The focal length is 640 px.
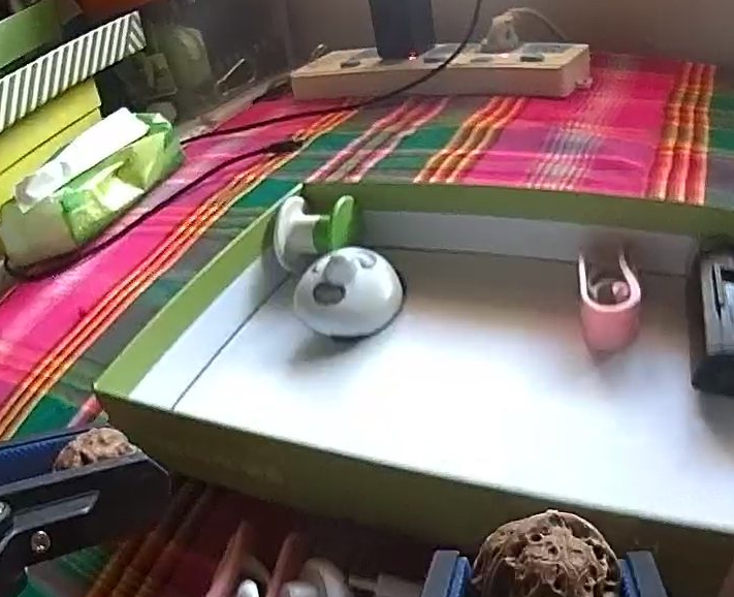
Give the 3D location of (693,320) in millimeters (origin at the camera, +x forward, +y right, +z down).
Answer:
(197, 110, 5)

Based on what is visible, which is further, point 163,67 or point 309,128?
point 163,67

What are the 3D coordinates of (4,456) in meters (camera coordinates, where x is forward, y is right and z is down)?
(0.148, -0.100, 0.035)

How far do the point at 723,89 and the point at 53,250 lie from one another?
0.502 m

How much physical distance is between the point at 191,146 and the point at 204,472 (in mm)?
394

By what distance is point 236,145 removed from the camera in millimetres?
495

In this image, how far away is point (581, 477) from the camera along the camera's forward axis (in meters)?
0.171

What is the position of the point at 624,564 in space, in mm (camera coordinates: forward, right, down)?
(99, 44, 47)

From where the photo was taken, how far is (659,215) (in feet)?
0.732

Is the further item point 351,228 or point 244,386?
point 351,228

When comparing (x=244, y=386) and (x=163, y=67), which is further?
(x=163, y=67)

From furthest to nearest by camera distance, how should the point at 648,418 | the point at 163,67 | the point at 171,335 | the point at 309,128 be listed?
the point at 163,67 → the point at 309,128 → the point at 171,335 → the point at 648,418

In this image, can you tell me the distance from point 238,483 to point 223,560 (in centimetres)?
3.0

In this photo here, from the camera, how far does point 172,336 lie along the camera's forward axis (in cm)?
24.2

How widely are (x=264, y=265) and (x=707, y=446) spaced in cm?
19.8

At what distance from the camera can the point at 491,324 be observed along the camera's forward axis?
0.774ft

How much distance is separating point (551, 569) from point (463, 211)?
7.64 inches

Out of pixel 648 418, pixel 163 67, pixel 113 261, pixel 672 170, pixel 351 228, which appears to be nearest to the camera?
pixel 648 418

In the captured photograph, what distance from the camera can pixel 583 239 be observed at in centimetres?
24.5

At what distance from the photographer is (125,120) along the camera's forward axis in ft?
1.520

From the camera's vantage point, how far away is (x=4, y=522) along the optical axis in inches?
4.35

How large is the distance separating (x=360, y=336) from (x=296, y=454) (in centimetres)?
9.1

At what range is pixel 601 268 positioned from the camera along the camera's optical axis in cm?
22.6
